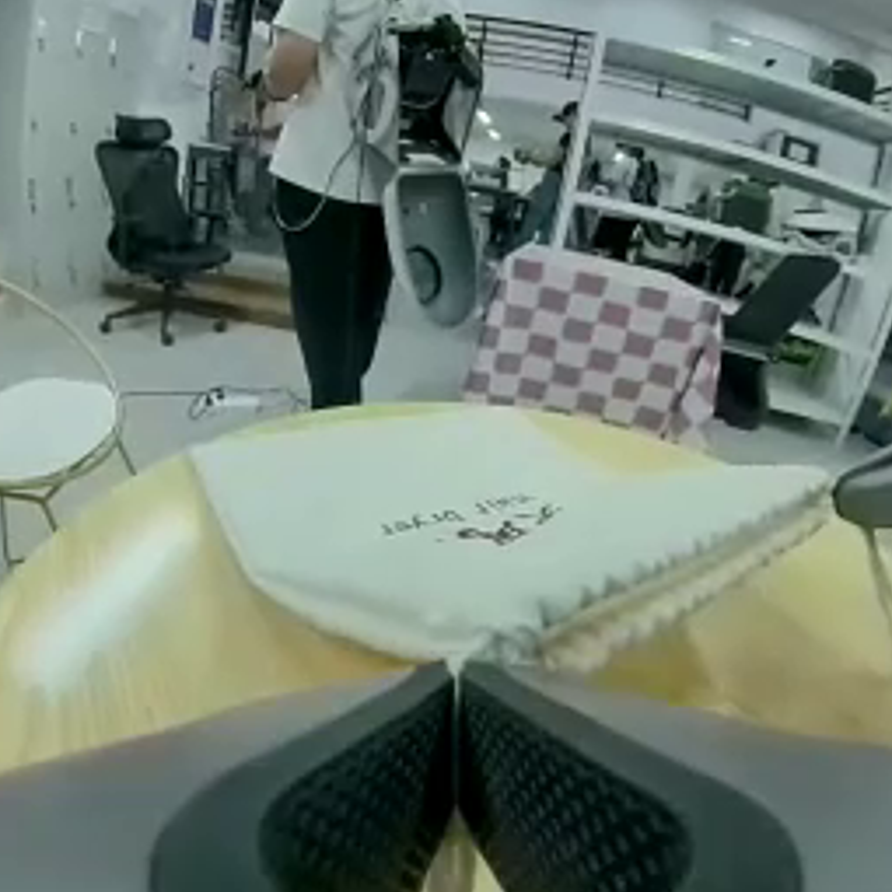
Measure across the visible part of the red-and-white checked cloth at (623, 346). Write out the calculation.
Physical size ≈ 69.1 cm
Endpoints: (484, 319), (717, 365)
Size in pixels = sqrt((717 - 484)^2 + (365 - 319)^2) = 237 px
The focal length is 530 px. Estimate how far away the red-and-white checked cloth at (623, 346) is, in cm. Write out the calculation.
Depth = focal length * physical size / size in pixels = 530 * 69.1 / 237 = 154.5 cm
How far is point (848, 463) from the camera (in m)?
2.616
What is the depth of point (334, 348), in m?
1.609
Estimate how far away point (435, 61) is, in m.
1.182
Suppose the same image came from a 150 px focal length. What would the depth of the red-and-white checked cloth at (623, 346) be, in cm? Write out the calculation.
Depth = focal length * physical size / size in pixels = 150 * 69.1 / 237 = 43.7 cm
